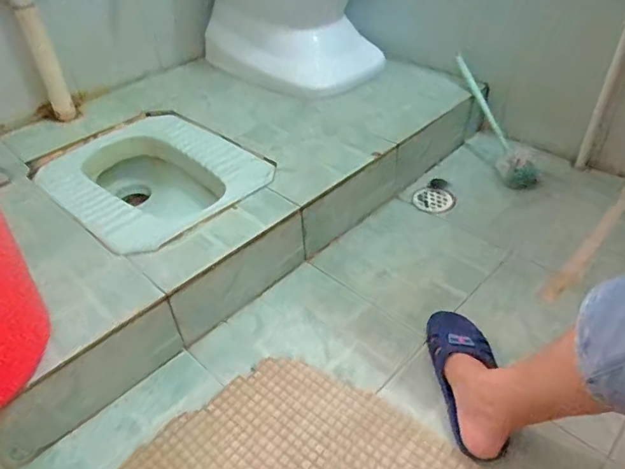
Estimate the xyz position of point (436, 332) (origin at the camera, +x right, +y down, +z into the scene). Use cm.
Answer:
(20.7, 16.3, 81.2)

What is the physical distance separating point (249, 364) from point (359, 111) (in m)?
0.803

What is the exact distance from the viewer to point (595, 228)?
3.748 feet

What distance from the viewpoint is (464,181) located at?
4.014 feet

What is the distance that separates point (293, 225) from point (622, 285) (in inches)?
21.79

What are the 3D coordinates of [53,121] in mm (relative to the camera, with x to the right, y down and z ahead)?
(-653, -285, 1230)

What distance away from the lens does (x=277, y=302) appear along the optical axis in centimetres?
92.7

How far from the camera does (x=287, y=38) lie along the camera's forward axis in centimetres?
134.4

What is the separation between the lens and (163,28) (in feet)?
4.433

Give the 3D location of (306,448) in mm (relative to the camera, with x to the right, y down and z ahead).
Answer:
(-9, 310, 706)

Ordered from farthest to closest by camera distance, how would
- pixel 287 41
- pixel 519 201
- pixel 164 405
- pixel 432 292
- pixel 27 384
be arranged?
pixel 287 41 → pixel 519 201 → pixel 432 292 → pixel 164 405 → pixel 27 384

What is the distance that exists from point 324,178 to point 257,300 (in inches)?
10.90

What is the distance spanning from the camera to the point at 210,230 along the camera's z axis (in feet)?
2.864

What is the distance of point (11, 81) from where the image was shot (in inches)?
45.26

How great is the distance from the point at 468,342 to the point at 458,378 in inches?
3.37

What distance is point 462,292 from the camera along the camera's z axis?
92.2 cm

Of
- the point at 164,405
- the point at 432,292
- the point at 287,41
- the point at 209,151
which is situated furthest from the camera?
the point at 287,41

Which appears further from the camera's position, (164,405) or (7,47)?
(7,47)

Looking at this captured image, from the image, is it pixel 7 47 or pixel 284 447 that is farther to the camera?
pixel 7 47

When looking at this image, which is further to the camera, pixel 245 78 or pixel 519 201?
pixel 245 78

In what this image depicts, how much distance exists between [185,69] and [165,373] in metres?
0.934

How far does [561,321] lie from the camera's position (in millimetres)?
875

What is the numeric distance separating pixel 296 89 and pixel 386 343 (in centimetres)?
76.6
